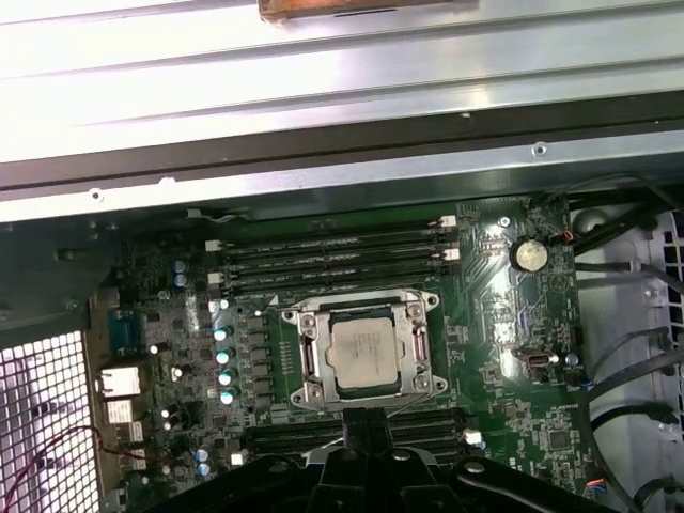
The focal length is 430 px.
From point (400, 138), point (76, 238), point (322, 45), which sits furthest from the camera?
point (322, 45)

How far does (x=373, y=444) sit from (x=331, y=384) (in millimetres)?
145

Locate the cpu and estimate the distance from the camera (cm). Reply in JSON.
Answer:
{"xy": [360, 354], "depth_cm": 27.0}

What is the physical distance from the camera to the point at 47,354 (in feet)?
0.722

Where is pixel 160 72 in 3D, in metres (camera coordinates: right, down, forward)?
(-0.129, -0.136, 0.304)

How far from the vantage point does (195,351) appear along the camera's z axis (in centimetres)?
28.1

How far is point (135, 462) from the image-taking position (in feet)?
0.873

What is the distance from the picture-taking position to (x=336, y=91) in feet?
0.993

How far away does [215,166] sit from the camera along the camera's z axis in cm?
13.0

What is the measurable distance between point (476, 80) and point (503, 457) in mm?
260

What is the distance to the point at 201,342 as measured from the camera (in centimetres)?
28.0

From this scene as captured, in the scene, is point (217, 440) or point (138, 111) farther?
point (138, 111)

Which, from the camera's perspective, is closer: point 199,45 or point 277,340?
point 277,340

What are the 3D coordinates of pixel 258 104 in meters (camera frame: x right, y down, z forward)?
(-0.059, -0.113, 0.304)

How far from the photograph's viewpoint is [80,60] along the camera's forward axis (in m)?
0.304

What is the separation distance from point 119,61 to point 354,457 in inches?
12.57

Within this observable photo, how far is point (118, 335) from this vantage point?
0.894 ft

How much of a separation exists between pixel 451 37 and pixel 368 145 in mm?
225
